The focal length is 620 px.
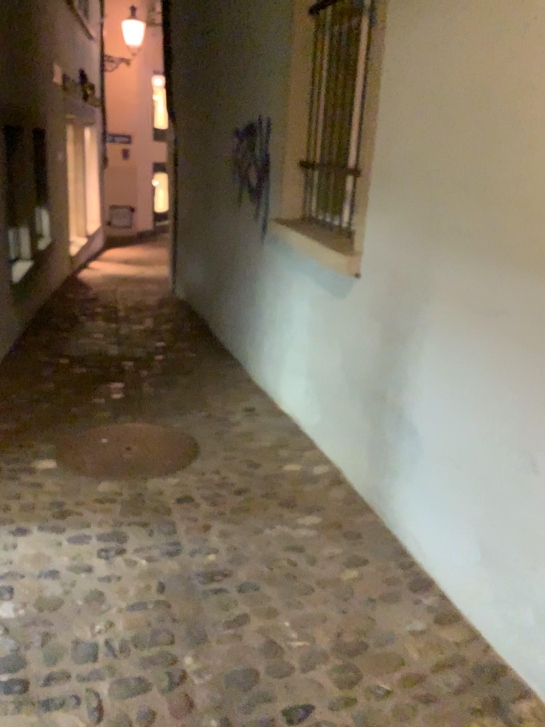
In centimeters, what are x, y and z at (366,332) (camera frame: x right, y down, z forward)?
(41, -10, 267)

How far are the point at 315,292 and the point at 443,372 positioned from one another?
1.40 m

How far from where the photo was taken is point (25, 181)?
473cm

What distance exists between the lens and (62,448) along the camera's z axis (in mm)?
3078

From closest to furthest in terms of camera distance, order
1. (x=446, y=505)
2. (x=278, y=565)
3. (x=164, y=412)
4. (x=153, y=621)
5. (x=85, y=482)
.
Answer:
(x=153, y=621) < (x=446, y=505) < (x=278, y=565) < (x=85, y=482) < (x=164, y=412)

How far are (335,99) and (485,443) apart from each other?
2239 mm

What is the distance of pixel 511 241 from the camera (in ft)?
5.52

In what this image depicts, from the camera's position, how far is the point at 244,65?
4.50 meters

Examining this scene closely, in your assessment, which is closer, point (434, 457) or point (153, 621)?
point (153, 621)

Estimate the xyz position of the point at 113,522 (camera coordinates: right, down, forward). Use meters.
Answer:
(-0.62, 0.66, 2.43)

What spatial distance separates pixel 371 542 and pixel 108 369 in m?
2.60

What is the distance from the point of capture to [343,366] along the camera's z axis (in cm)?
294

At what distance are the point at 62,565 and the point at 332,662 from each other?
3.23 ft

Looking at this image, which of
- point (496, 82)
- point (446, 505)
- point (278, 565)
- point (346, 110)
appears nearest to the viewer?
point (496, 82)

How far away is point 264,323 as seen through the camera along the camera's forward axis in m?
4.23

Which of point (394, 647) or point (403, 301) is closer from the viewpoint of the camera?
point (394, 647)

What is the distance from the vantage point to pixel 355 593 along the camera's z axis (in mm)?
2043

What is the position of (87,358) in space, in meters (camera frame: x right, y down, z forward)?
(-1.36, 0.02, 4.55)

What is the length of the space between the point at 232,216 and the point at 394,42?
2.72 m

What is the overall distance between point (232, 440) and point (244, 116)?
2.58m

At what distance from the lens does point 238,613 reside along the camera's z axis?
6.41 feet

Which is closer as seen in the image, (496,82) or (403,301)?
(496,82)

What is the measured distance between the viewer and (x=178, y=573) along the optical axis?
2.14 meters
